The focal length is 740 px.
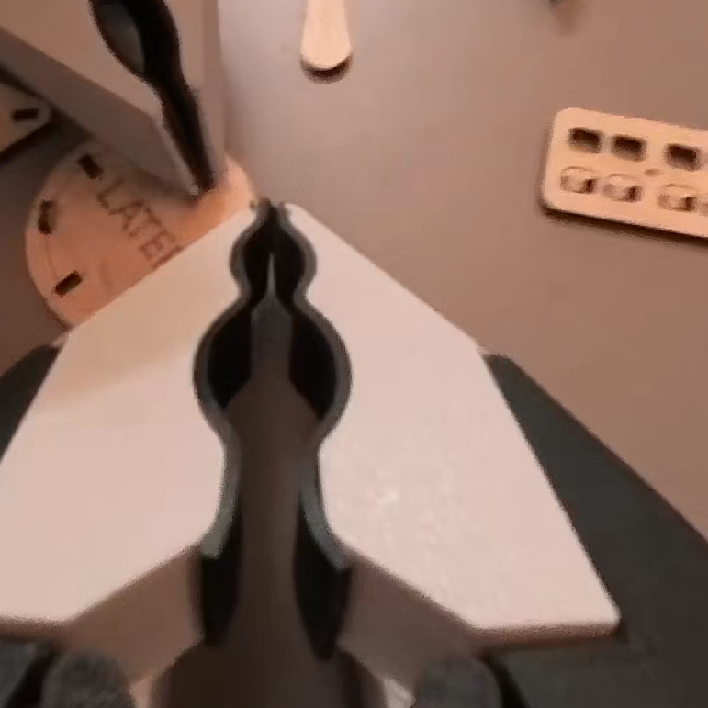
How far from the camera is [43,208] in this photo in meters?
0.159

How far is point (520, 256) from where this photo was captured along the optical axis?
16.4cm

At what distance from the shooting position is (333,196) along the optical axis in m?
0.166

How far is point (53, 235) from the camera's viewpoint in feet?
0.520

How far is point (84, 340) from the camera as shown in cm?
9.3

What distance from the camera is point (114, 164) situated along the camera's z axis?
16.2 cm
